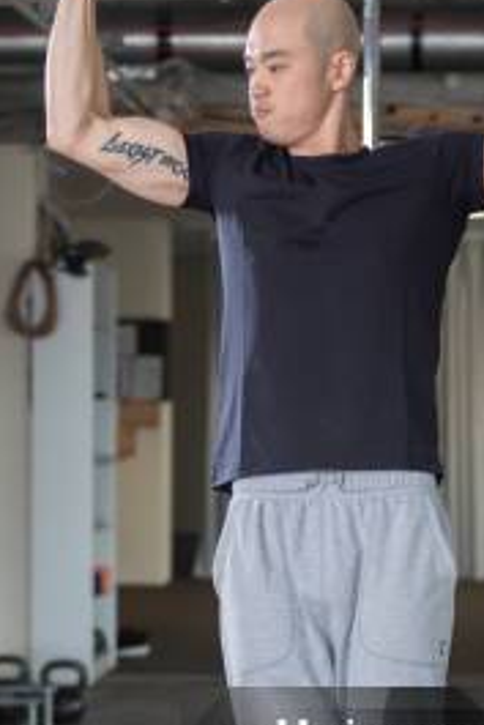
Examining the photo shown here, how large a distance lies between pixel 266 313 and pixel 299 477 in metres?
0.23

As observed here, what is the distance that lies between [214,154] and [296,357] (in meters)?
0.34

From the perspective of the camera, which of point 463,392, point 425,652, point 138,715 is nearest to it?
point 425,652

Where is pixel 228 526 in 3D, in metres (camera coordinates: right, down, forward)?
(-0.02, 0.22, 2.52)

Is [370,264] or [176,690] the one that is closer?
[370,264]

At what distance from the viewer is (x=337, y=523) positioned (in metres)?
2.47

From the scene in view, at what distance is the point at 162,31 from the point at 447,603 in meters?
4.89

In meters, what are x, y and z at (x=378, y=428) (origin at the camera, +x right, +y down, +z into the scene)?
(0.18, 0.09, 2.49)

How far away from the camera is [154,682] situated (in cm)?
931

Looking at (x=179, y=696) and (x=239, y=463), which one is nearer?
(x=239, y=463)

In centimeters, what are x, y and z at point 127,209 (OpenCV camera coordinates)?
(-80, -106, 1318)

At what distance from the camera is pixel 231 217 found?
2588 mm

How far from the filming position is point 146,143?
8.66ft

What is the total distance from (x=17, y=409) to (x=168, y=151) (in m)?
6.10

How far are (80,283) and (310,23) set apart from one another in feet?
20.7

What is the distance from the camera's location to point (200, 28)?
7107 mm

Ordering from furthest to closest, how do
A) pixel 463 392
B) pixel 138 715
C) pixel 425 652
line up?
pixel 463 392 > pixel 138 715 > pixel 425 652

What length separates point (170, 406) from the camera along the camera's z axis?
14524 mm

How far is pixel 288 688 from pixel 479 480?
40.7ft

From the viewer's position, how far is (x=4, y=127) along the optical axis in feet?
28.3

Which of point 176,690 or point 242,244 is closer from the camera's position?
point 242,244

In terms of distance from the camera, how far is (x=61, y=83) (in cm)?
262

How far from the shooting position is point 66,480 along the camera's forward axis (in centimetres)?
861
